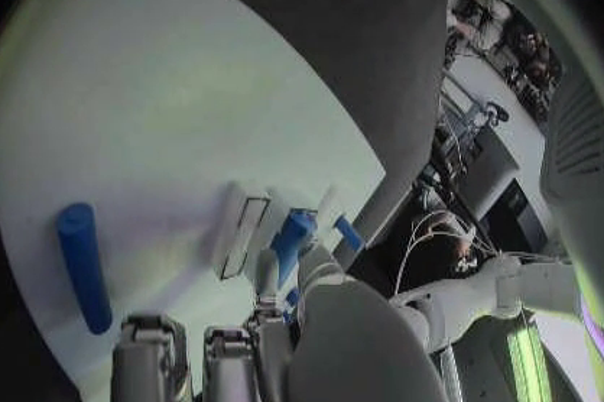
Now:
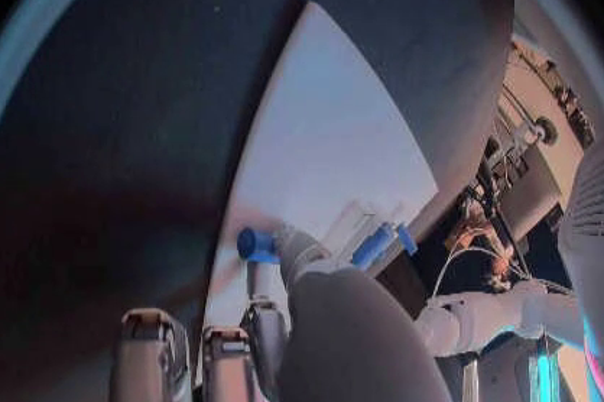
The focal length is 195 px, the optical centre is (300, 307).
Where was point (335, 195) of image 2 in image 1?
[186, 184]
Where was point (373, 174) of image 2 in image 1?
[252, 139]
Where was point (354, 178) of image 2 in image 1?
[212, 149]
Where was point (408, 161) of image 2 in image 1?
[318, 118]
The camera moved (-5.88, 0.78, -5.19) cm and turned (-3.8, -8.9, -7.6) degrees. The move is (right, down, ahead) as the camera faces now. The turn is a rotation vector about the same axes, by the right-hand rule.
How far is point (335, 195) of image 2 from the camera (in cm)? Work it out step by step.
Match in image 1: (186, 184)
Lens distortion: too large to triangulate
Depth by eye ~ 12.9 cm
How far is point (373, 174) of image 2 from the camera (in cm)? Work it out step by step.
Match in image 1: (252, 139)
Lens distortion: too large to triangulate
Depth by eye ~ 13.2 cm
